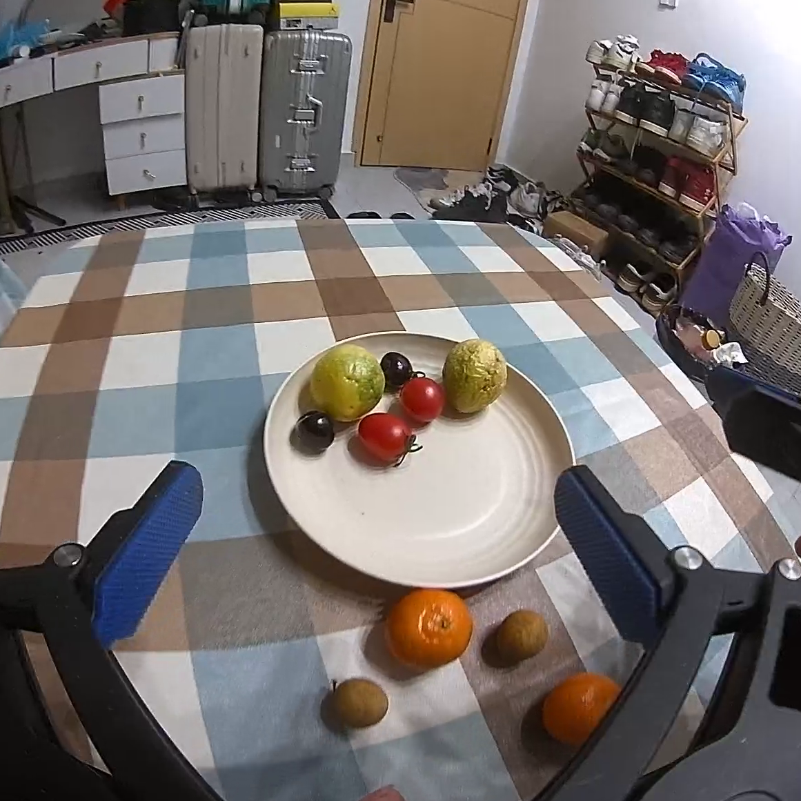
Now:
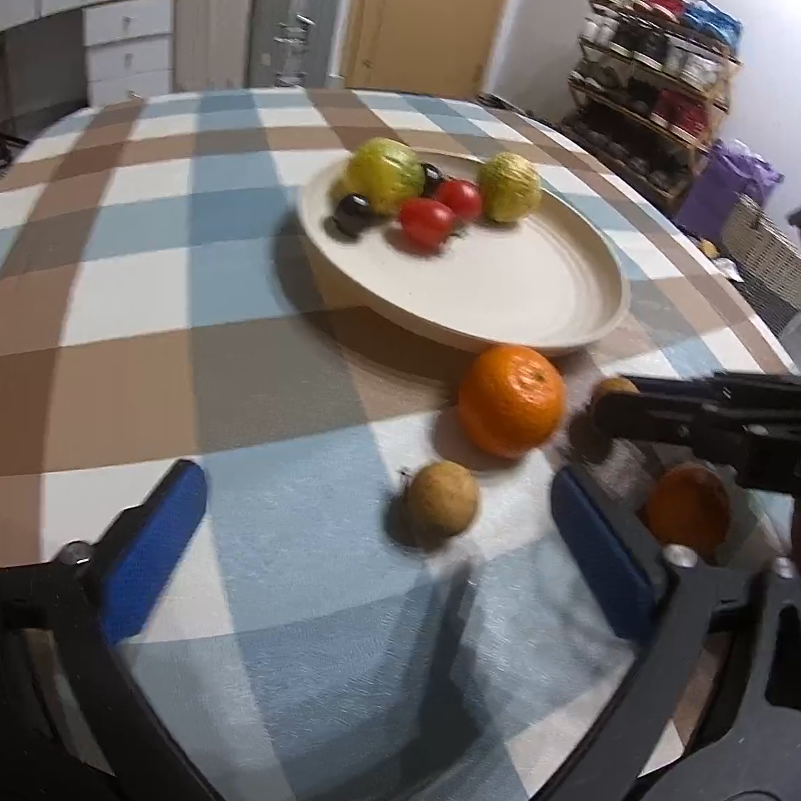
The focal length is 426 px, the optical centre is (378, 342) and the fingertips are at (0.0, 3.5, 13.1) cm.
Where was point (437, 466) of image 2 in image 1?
[356, 684]
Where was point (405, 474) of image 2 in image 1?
[336, 682]
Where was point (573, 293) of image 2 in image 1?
[524, 491]
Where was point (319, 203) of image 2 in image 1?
[287, 414]
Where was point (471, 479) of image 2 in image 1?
[380, 695]
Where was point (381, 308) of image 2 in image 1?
[326, 548]
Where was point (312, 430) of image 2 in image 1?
[268, 647]
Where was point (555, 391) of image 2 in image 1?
[461, 630]
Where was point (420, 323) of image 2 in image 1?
[356, 566]
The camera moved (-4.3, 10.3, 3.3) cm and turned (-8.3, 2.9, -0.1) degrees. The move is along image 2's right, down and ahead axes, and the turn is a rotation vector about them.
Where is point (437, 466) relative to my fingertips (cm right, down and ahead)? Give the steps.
Match in image 1: (356, 684)
Lens distortion: too large to triangulate
Depth by eye ≈ 15.4 cm
Right of the camera ≈ 2.2 cm
Down from the camera ≈ 4.7 cm
Offset = (right, down, depth) − fingertips = (2.2, 4.7, 15.4) − (0.0, 3.5, 13.1) = (2.2, 1.2, 2.3) cm
Between the fingers? no
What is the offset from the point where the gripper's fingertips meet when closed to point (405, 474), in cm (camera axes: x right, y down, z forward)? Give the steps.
Match in image 1: (336, 682)
Lens distortion: too large to triangulate
Depth by eye ≈ 17.3 cm
Right of the camera = (x − centre x) × depth ÷ focal length = (405 − 378) × 17.3 ÷ 426 = 1.1 cm
Down from the camera = (y − centre y) × depth ÷ focal length = (474 − 342) × 17.3 ÷ 426 = 5.4 cm
Offset = (right, down, depth) − fingertips = (1.1, 5.4, 17.3) − (0.0, 3.5, 13.1) = (1.1, 1.9, 4.2) cm
Between the fingers? no
